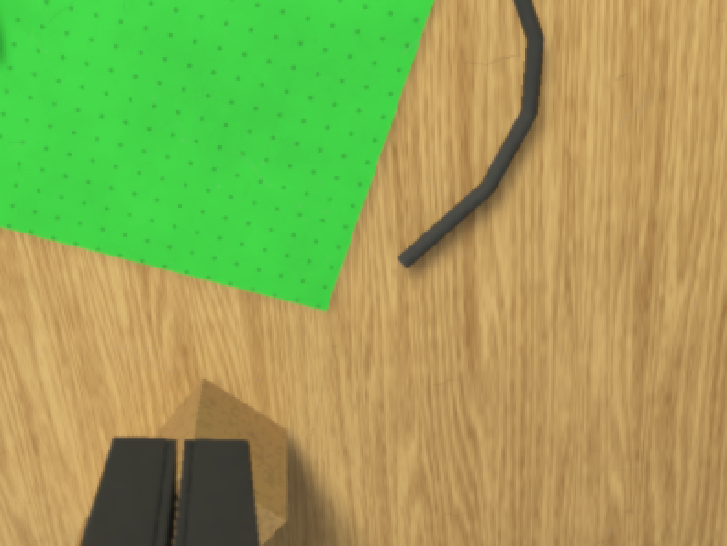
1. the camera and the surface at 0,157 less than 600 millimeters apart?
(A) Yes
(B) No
A
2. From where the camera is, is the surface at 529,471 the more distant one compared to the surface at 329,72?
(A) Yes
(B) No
A
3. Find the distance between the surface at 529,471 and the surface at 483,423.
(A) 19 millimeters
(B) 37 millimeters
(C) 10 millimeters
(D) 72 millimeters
B
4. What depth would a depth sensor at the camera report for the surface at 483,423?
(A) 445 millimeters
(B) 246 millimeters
A
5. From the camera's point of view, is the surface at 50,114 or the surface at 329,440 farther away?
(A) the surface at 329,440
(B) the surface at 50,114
A
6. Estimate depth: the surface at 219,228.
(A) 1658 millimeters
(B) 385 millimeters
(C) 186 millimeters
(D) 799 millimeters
B
